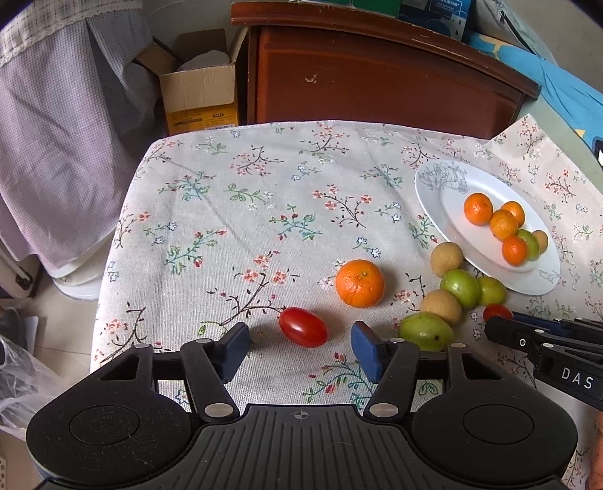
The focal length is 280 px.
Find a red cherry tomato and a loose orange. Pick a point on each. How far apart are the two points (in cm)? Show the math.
Red cherry tomato: at (302, 327), depth ≈ 15.7 cm
Loose orange: at (360, 283), depth ≈ 17.3 cm
Offset in the image plane ≈ 4.3 cm
Depth offset = 17.3 − 15.7 = 1.6 cm
Distance = √(offset in the image plane² + depth offset²) = √(4.3² + 1.6²) = 4.6 cm
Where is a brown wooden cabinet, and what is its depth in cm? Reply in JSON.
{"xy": [377, 75], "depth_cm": 29.2}
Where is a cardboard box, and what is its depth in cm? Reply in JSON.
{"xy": [200, 94], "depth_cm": 37.6}
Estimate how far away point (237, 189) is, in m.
0.255
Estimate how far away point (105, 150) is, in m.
0.324
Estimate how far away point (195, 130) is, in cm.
43.7
